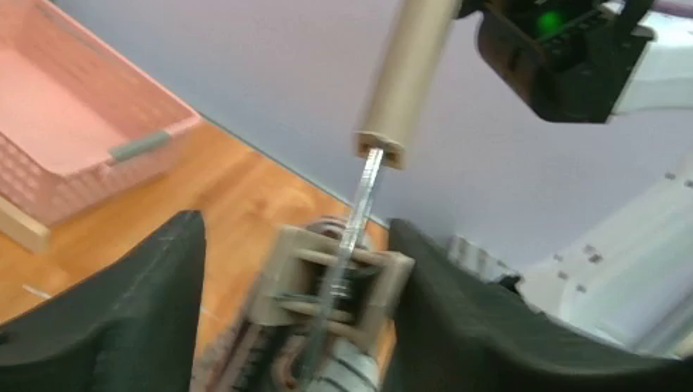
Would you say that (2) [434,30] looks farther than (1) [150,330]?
Yes

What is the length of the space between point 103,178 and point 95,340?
523 millimetres

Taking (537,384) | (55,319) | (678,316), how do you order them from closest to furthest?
(537,384)
(55,319)
(678,316)

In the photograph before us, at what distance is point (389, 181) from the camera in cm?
88.3

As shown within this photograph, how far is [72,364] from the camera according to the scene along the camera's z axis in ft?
0.205

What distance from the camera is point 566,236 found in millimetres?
850

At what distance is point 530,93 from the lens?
339 mm

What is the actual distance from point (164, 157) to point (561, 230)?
53.5 centimetres

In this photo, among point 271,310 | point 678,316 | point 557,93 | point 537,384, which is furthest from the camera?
point 678,316

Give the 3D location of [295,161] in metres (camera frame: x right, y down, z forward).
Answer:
(-0.079, -0.053, 0.913)

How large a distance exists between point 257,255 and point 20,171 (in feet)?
0.839

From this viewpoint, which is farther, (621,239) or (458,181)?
(458,181)

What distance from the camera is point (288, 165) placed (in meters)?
0.904

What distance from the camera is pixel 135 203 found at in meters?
0.629

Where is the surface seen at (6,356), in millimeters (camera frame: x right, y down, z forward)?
(-36, 17, 62)

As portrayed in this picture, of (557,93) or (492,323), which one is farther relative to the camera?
(557,93)

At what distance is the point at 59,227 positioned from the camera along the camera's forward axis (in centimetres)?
55.5

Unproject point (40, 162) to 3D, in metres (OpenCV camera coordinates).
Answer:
(-0.258, -0.027, 0.491)

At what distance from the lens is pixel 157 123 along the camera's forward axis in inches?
26.84

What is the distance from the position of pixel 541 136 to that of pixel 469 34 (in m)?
0.161

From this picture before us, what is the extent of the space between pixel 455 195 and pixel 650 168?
0.242 m

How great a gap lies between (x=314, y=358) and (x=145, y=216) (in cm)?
54.7

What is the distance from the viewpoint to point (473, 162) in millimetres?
840
